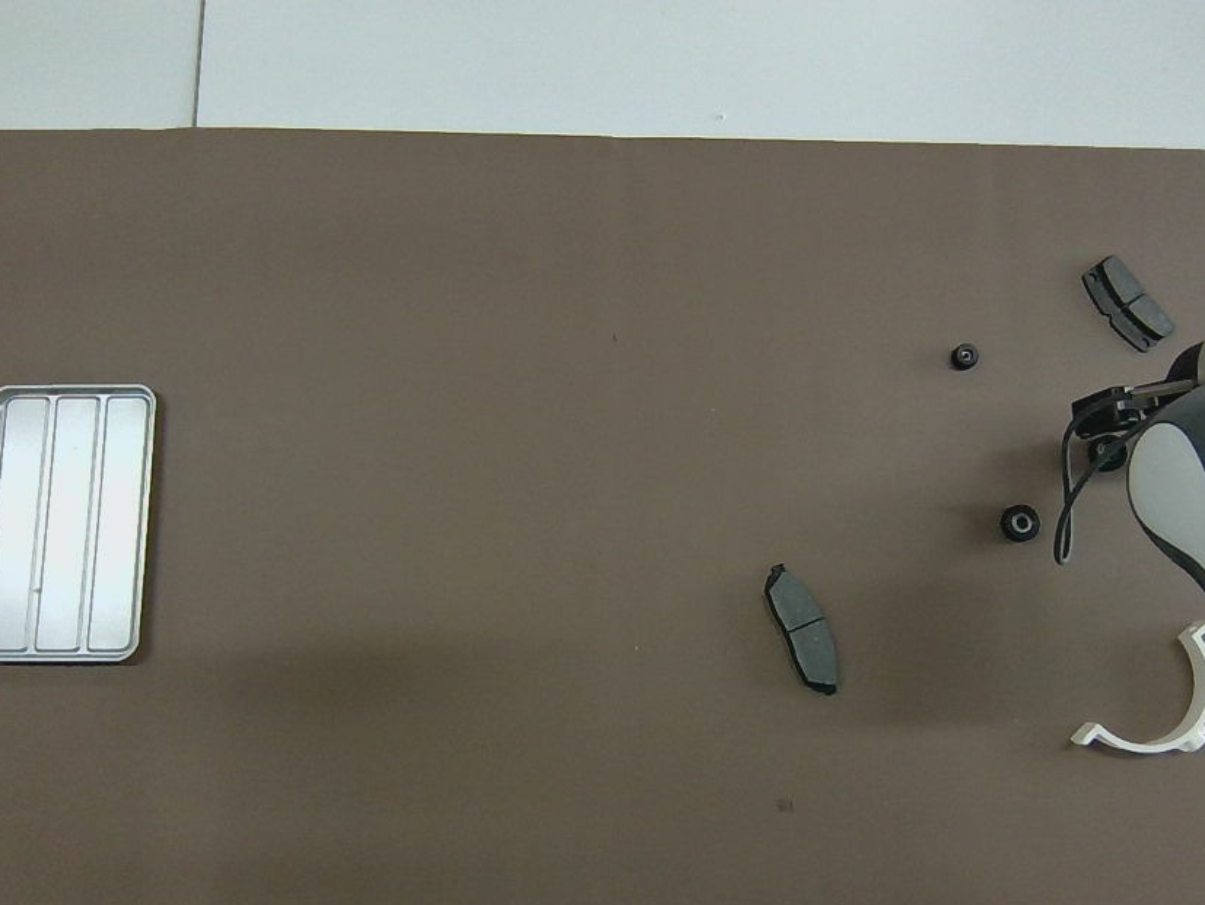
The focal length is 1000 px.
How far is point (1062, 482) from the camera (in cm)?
86.6
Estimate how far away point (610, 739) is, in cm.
85.4
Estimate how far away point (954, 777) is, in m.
0.85
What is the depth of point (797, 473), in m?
0.89
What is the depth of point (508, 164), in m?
0.93
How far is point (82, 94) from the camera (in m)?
0.93
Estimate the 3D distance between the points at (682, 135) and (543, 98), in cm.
13.5
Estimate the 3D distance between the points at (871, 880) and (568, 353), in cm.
52.6
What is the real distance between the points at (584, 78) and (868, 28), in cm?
27.9
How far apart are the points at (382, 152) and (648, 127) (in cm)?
24.8
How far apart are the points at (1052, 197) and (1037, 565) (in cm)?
34.4
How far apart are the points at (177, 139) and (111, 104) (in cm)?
7.5
